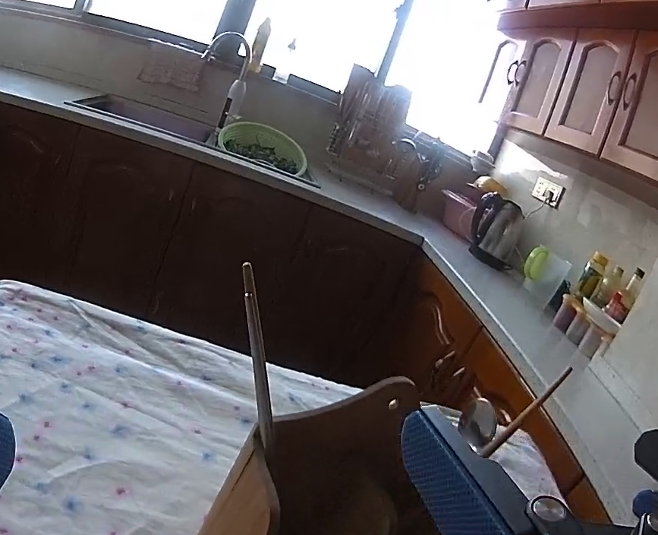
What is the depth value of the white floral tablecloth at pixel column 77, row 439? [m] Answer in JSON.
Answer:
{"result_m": 0.31}
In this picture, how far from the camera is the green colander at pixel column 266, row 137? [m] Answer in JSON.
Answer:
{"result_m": 1.56}
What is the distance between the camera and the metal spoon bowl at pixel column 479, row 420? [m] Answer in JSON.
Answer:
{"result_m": 0.29}
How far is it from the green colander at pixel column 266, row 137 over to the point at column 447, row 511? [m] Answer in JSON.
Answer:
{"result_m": 1.56}
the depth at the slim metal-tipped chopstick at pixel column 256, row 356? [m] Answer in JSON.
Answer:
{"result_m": 0.21}
